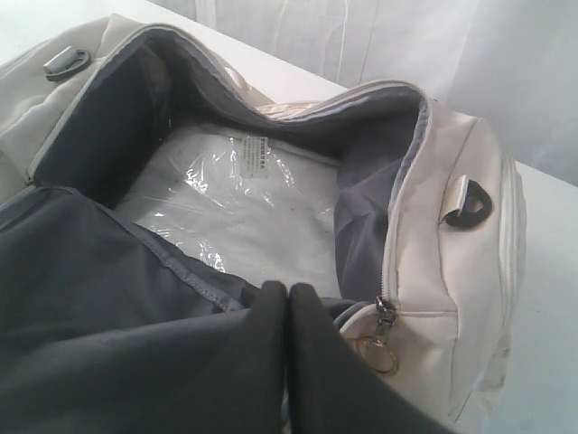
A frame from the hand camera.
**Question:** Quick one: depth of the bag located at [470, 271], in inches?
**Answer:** 11.3

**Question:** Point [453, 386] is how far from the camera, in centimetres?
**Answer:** 27.8

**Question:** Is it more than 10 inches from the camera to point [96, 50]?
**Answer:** Yep.

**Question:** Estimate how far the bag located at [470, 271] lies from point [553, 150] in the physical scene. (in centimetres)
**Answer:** 55.1

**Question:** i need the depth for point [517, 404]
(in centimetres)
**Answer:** 42.5

